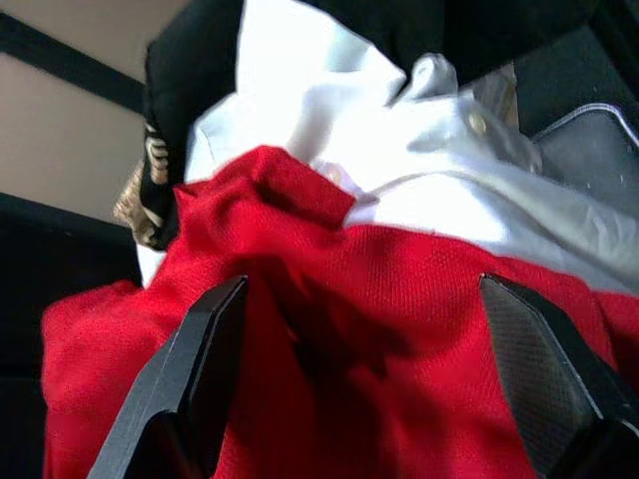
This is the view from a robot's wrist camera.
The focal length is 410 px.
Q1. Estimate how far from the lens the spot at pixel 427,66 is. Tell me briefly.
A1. Roughly 17.5 cm.

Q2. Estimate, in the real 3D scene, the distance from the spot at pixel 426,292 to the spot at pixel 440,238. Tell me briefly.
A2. Approximately 1.8 cm.

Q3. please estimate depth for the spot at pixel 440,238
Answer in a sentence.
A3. I'd estimate 12.0 cm.

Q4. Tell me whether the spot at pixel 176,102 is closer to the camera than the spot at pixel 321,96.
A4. no

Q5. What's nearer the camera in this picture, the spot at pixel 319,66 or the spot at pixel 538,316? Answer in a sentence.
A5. The spot at pixel 538,316 is in front.

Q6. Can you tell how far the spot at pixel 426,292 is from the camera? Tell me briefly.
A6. Estimated at 11.4 cm.

